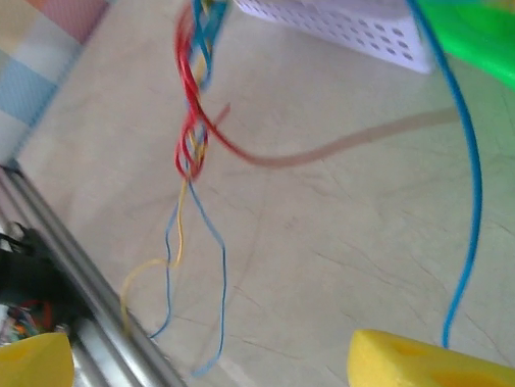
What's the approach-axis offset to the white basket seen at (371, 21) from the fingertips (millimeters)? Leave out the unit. 248
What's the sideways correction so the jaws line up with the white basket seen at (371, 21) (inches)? right by 4.7
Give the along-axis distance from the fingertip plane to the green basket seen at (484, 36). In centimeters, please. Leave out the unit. 14.6
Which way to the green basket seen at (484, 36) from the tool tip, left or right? right
